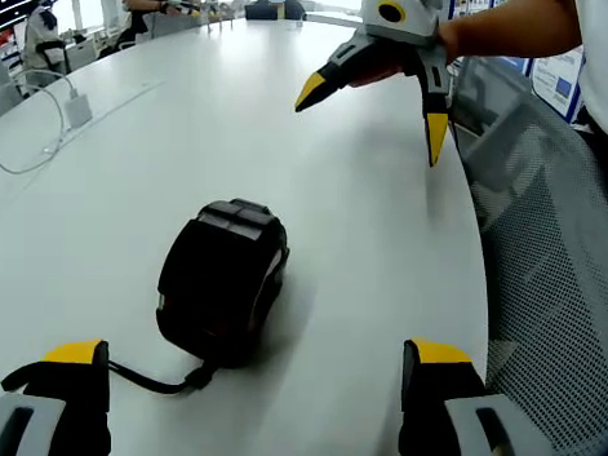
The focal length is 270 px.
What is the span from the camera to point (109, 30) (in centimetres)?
309.8

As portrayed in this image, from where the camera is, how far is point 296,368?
161 mm

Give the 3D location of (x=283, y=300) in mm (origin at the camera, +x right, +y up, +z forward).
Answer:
(-14, -52, 193)

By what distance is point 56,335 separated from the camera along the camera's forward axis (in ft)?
0.439

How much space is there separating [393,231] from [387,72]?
185 mm

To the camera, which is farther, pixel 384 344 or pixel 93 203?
pixel 93 203

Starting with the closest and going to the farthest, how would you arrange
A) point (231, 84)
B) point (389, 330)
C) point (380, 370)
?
1. point (380, 370)
2. point (389, 330)
3. point (231, 84)

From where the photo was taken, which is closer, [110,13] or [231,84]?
[231,84]

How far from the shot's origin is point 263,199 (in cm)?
25.9

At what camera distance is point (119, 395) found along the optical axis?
0.122 meters

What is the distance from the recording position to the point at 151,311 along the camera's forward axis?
0.170 meters

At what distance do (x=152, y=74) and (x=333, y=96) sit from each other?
45.6 cm

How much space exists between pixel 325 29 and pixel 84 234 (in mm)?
1638

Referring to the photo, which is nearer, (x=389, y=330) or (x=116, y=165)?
(x=389, y=330)

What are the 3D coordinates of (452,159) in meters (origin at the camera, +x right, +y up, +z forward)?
(0.227, 0.099, 0.360)

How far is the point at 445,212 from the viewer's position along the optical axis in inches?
11.01

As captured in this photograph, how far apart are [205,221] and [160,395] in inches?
4.65

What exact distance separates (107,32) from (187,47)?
4.758m

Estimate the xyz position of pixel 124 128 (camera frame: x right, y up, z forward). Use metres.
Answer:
(-0.273, 0.155, 0.335)

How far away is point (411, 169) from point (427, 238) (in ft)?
0.369

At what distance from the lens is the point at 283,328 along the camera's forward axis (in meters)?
0.179

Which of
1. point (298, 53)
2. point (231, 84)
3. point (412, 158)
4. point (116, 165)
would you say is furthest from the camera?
point (298, 53)

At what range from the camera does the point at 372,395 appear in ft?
0.507
